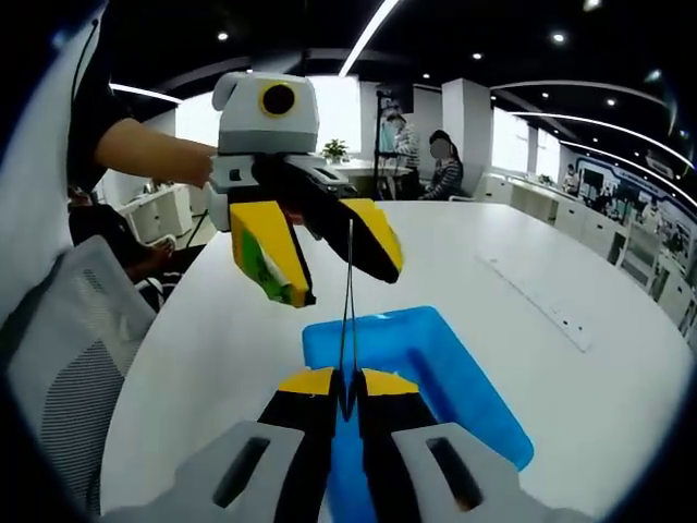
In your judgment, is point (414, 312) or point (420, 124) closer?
point (414, 312)

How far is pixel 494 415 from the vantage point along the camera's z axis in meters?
0.109

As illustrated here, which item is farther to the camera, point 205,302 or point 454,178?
point 454,178

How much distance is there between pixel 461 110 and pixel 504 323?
14.525 feet

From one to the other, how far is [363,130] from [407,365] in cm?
468.1

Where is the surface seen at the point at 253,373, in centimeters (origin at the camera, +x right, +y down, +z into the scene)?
(-9.5, 10.5, 19.5)

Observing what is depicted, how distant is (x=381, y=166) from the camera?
206.5cm

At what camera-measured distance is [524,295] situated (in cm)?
29.4

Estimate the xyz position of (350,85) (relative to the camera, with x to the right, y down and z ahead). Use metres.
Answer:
(0.008, -3.544, 3.500)

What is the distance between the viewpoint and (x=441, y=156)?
1935 millimetres

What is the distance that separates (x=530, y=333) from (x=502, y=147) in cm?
564.8

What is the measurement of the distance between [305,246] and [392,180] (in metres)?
2.018

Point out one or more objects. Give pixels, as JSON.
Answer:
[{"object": "thin metal tweezers", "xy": [349, 316]}]

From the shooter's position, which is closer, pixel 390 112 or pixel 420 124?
pixel 390 112

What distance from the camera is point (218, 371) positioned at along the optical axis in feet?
0.625

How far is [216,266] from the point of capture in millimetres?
382

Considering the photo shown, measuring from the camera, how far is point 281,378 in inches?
7.58

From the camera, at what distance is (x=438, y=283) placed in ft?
1.097
